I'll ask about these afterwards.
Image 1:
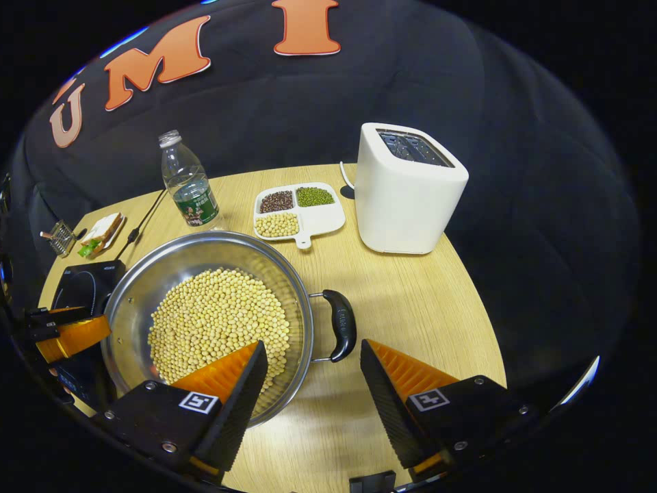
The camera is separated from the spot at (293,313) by 8 in.
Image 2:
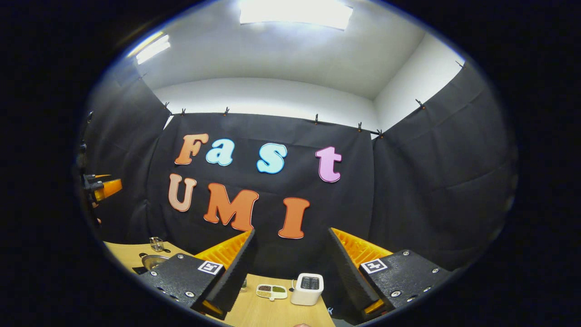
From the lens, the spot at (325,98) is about 78 in away.
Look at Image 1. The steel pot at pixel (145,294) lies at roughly 8 in from the camera.
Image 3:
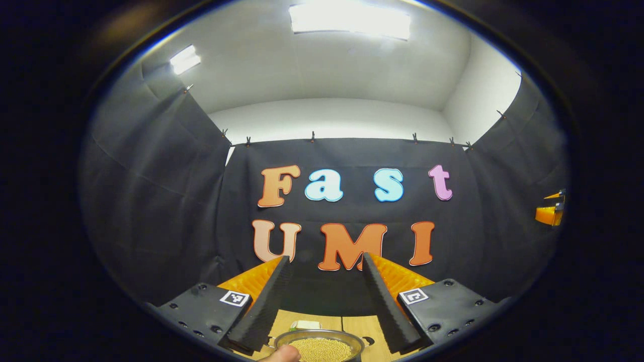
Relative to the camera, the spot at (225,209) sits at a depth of 25 in.
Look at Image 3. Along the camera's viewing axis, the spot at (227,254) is 23 in out.
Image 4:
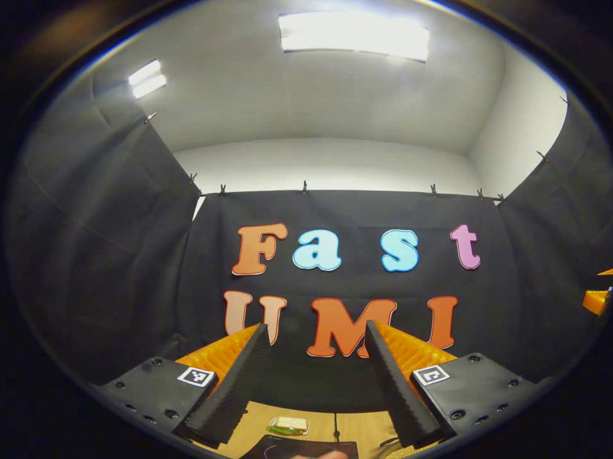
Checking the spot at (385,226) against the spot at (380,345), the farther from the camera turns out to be the spot at (385,226).
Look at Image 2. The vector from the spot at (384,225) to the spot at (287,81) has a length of 99 in.
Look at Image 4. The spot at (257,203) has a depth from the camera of 41 in.
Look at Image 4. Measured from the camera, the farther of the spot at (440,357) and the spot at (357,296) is the spot at (357,296).
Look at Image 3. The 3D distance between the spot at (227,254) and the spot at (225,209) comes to 10 in.
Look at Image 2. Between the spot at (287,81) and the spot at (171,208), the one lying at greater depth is the spot at (287,81).
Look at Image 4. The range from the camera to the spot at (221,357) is 3 in.
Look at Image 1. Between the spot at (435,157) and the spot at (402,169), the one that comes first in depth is the spot at (402,169).
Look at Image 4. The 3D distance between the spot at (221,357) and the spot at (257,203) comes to 40 in.
